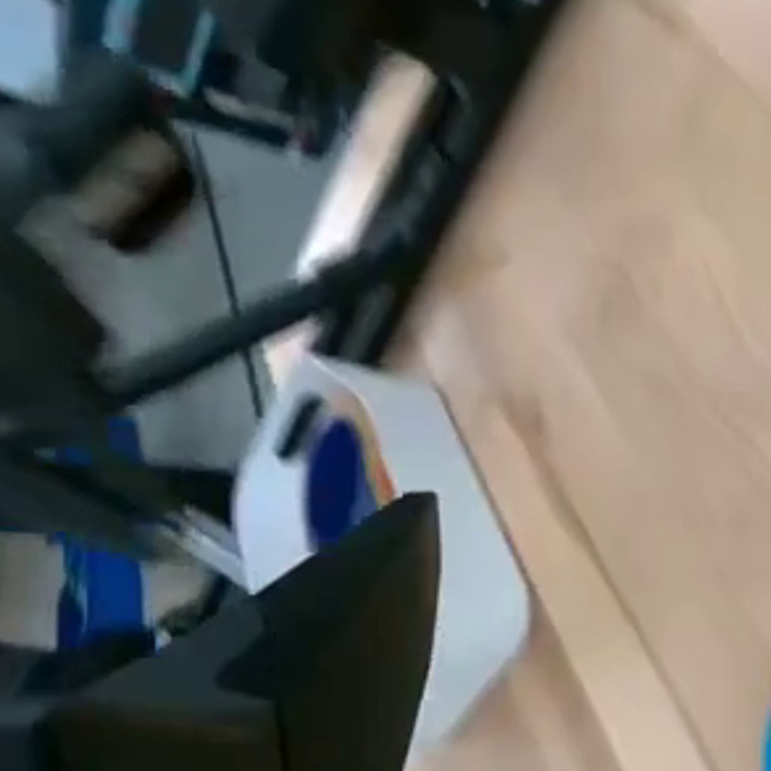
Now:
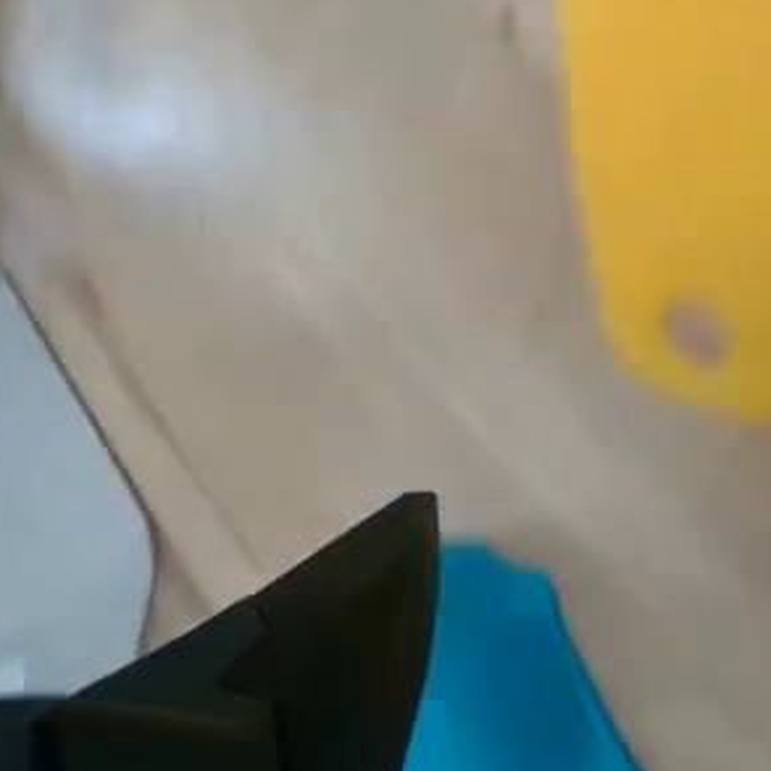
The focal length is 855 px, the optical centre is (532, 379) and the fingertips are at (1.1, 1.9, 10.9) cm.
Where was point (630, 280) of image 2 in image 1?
out of view
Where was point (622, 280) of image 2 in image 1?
out of view
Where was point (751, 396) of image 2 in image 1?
out of view
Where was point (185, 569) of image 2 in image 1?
[563, 656]
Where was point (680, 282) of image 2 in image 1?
out of view
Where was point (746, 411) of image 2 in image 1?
out of view
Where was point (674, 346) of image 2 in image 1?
out of view
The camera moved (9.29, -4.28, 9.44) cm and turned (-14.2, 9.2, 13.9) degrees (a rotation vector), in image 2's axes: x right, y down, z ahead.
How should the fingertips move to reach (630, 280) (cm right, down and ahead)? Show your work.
In image 1: out of view, so can't triangulate
Depth by eye ~ 10.6 cm
Right of the camera = (x - centre x) * depth / focal length = (630 - 532) * 10.6 / 855 = 1.2 cm
Down from the camera = (y - centre y) * depth / focal length = (280 - 379) * 10.6 / 855 = -1.2 cm
Offset = (right, down, depth) - fingertips = (1.2, -1.2, 10.6) - (1.1, 1.9, 10.9) = (0.1, -3.1, -0.3) cm
If I closed now, would that point be between the fingertips? no
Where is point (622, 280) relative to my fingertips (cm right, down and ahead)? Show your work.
In image 1: out of view, so can't triangulate
Depth by eye ~ 10.7 cm
Right of the camera = (x - centre x) * depth / focal length = (622 - 532) * 10.7 / 855 = 1.1 cm
Down from the camera = (y - centre y) * depth / focal length = (280 - 379) * 10.7 / 855 = -1.2 cm
Offset = (right, down, depth) - fingertips = (1.1, -1.2, 10.7) - (1.1, 1.9, 10.9) = (0.0, -3.1, -0.2) cm
If I closed now, would that point be between the fingertips? no
